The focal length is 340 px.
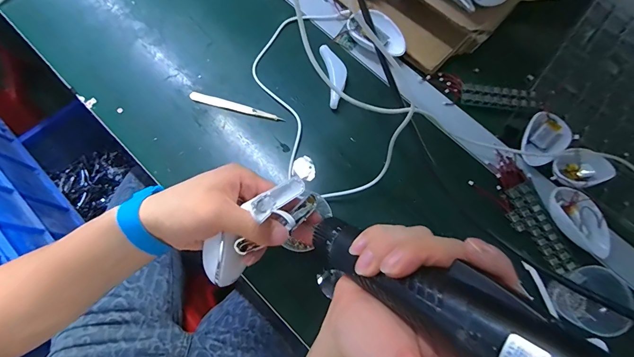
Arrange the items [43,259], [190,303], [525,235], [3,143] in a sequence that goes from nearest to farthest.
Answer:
[43,259] → [525,235] → [190,303] → [3,143]

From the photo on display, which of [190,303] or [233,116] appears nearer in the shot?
[233,116]

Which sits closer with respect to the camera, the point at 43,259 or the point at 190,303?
the point at 43,259

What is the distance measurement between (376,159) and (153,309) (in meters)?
0.405

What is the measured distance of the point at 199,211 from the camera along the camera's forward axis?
10.58 inches

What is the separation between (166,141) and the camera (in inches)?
17.13

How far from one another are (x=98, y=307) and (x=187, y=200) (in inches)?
13.47

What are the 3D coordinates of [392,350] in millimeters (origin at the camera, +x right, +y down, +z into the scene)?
(44, 100, 197)

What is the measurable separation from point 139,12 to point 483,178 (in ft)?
1.707

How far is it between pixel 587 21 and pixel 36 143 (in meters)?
1.210

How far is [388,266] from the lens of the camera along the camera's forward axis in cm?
20.1

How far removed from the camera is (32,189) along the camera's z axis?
735 mm

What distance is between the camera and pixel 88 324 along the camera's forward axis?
477mm

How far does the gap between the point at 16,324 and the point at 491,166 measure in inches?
20.36

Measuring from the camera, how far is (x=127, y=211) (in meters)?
0.283

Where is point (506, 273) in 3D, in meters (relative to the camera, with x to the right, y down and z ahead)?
(0.100, 0.050, 0.178)

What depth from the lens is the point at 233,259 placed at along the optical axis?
30.0 cm

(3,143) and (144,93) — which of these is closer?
(144,93)

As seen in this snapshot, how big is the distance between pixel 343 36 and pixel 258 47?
11.8 cm

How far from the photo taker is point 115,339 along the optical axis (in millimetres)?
465

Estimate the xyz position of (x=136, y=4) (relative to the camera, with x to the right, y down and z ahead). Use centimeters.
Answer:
(-25.9, -24.9, 48.7)

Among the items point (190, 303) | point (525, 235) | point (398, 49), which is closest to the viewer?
point (525, 235)

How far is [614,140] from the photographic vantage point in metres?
0.433
